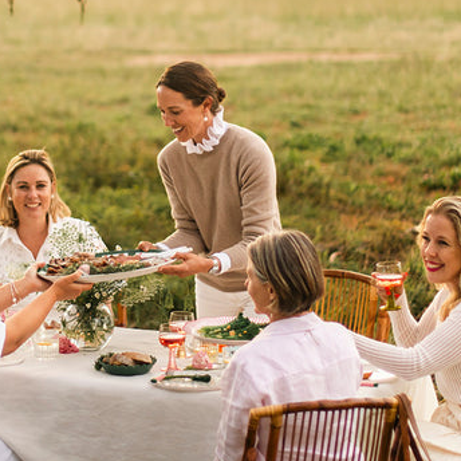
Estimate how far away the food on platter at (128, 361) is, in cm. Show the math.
Endpoints: (94, 362), (155, 362)
Actual size: about 22.4 cm
Size in pixels = 155 - 94 = 61 px
Focal length: about 1200 px
Distance from the camera = focal length * actual size / size in pixels = 1200 * 22.4 / 61 = 440.7 cm
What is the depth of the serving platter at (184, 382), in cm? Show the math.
Endpoints: (150, 382), (217, 382)
Actual size: about 24.0 cm
Size in pixels = 217 - 150 = 67 px
Distance from the camera = focal length * actual size / size in pixels = 1200 * 24.0 / 67 = 429.9 cm
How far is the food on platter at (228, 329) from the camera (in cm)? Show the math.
Endpoints: (203, 326), (262, 329)
Actual size: about 22.7 cm
Size in pixels = sqrt((262 - 203)^2 + (329 - 326)^2) = 59 px
Distance from the camera = focal length * actual size / size in pixels = 1200 * 22.7 / 59 = 461.7 cm
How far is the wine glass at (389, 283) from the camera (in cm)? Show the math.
Endpoints: (384, 261), (394, 310)
Actual size: about 18.4 cm
Size in pixels = sqrt((394 - 384)^2 + (310 - 261)^2) = 50 px
Distance from the camera = focal length * actual size / size in pixels = 1200 * 18.4 / 50 = 441.6 cm
